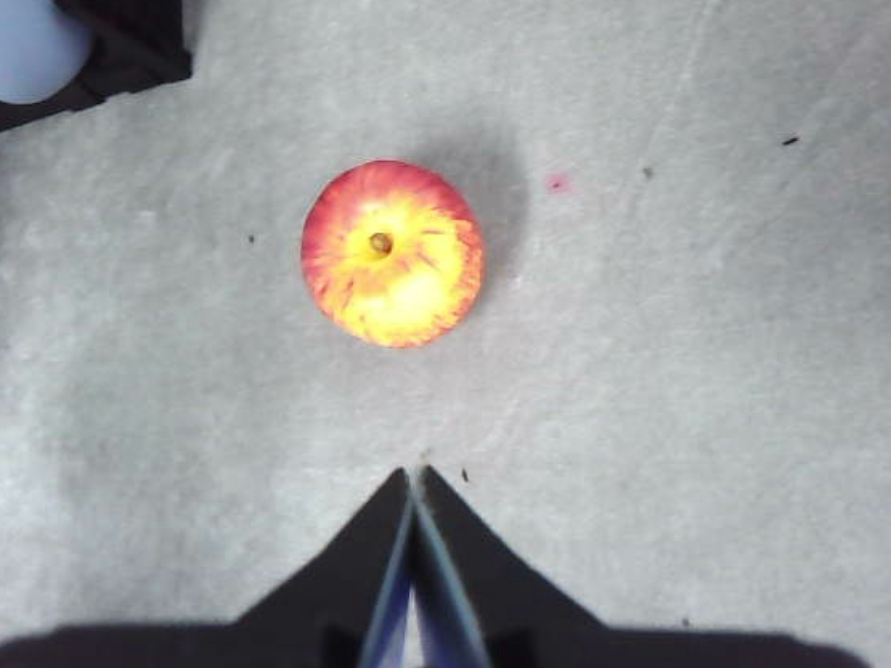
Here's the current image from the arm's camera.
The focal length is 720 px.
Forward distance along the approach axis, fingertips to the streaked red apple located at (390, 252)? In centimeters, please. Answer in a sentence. The approach-axis offset between the TCP and the streaked red apple located at (390, 252) is 15.5 centimeters.
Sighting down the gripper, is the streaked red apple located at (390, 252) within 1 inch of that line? Yes.
